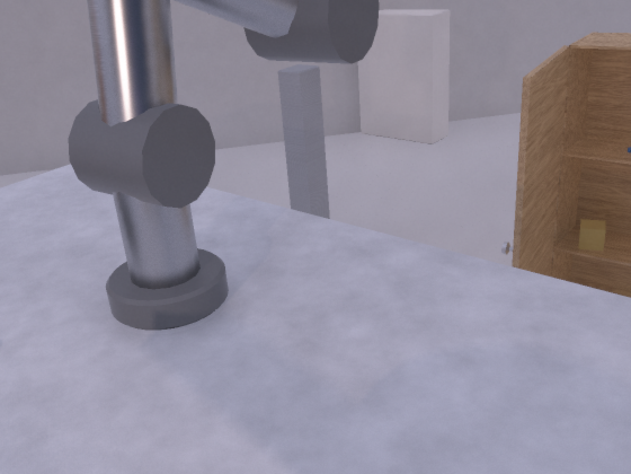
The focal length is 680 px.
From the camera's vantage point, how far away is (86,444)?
539 mm

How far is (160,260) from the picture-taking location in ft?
2.238

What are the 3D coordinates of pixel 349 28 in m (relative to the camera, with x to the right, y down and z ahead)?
(0.033, -0.207, 0.686)

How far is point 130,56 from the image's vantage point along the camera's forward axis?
606 millimetres

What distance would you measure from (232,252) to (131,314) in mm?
190

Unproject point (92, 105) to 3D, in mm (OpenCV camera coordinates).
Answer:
(-220, -129, 665)

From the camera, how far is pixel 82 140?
0.646 m

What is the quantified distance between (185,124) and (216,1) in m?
0.118

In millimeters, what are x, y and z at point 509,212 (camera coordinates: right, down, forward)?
(706, -88, 2536)

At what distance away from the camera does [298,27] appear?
67.5cm

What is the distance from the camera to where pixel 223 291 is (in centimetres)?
72.2

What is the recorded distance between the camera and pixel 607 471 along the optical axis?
483 millimetres

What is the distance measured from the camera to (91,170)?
0.652 meters

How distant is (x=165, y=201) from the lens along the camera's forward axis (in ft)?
2.088
